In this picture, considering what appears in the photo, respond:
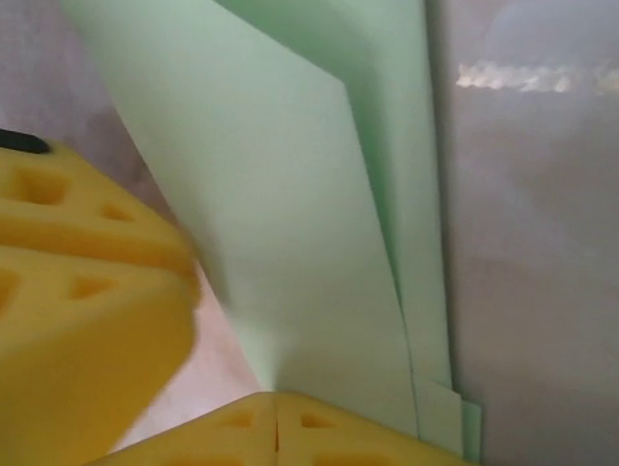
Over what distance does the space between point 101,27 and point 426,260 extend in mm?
73

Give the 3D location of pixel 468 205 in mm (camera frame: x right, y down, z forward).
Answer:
(19, -3, 64)

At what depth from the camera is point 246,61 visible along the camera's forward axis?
0.079m

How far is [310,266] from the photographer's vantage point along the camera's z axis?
8.0cm

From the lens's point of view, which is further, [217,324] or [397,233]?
[217,324]

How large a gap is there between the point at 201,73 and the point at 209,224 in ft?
0.087

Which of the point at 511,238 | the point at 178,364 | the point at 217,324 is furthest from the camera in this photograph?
the point at 217,324

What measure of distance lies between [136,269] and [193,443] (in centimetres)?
2.5

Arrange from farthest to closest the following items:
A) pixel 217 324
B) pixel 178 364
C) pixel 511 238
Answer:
pixel 217 324 > pixel 178 364 > pixel 511 238

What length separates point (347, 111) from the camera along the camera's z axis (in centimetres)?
7.0

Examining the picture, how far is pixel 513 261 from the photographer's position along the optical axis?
62mm

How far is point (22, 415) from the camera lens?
0.060 meters

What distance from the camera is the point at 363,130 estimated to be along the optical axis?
69 mm

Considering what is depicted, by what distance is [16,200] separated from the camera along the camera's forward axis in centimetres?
8.2

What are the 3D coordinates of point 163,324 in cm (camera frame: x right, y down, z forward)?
(-2.1, 1.3, 7.7)

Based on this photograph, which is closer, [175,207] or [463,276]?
[463,276]

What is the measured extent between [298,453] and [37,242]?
4.8 cm

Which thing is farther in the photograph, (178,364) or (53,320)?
(178,364)

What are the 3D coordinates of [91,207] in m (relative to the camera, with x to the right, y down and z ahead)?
(-0.035, -0.004, 0.083)

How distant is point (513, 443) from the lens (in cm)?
6.8

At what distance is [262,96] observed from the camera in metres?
0.079

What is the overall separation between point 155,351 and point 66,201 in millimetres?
28

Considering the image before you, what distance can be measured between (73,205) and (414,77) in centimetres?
5.5
